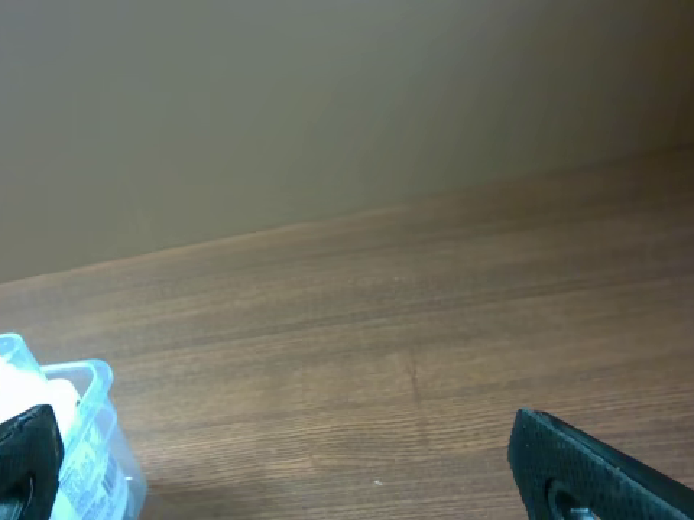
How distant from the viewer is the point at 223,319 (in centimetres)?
45.5

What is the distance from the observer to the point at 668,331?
1.183 ft

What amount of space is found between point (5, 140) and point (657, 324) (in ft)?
2.252

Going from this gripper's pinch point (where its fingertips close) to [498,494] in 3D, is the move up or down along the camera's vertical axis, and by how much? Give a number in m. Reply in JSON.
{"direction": "down", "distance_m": 0.095}

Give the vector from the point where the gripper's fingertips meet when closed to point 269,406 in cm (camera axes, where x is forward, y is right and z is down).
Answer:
(25.2, -4.8, 7.5)

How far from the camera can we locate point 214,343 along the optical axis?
424 millimetres

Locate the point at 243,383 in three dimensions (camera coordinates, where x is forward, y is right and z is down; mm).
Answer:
(372, -84, 100)

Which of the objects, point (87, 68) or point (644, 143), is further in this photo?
point (644, 143)

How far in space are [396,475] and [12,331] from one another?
0.465 meters

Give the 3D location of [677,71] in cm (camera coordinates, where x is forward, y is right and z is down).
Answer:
(59.4, 38.8, -22.3)

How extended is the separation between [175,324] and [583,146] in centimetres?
54.2

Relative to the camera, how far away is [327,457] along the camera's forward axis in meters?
0.302

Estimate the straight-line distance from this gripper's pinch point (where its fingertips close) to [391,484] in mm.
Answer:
213

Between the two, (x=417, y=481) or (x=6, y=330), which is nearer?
(x=417, y=481)

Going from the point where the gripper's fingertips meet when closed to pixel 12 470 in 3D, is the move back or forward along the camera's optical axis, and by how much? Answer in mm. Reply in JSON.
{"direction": "back", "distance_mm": 22}

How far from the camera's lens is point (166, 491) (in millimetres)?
292

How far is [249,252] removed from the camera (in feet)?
1.886

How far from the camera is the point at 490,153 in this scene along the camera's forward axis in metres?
0.615

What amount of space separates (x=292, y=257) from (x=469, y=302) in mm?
213

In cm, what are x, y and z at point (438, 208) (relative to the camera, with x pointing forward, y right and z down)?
(59.8, 11.2, -6.4)

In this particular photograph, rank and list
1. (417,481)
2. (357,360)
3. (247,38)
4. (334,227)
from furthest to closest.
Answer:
(334,227) > (247,38) > (357,360) > (417,481)

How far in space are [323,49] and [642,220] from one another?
0.380 meters

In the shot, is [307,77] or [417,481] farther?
[307,77]

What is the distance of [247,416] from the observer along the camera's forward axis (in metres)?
0.340

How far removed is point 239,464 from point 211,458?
0.022 metres

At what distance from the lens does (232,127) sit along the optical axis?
1.819 ft

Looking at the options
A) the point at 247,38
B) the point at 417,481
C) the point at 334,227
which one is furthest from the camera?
the point at 334,227
